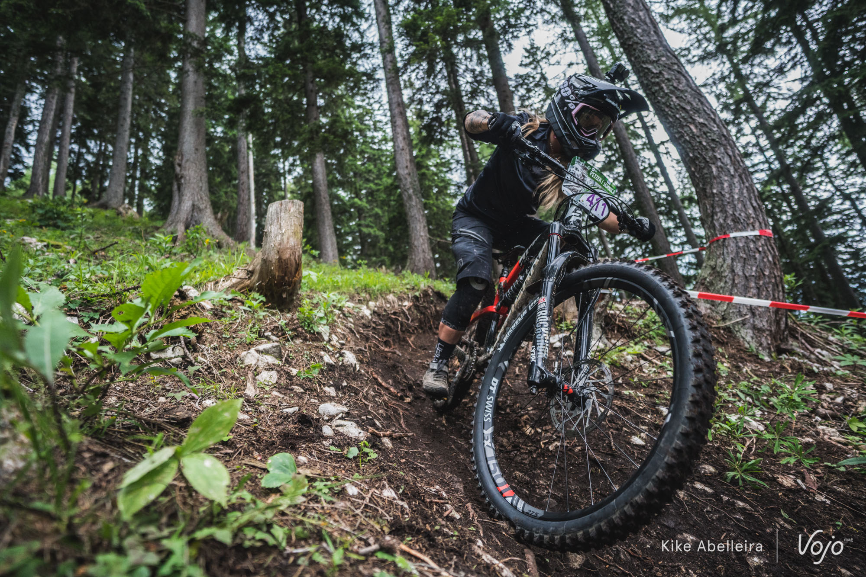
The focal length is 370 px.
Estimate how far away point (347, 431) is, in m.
1.92
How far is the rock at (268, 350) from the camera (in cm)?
241.0
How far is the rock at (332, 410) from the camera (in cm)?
206.1
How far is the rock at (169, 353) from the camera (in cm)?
194.4
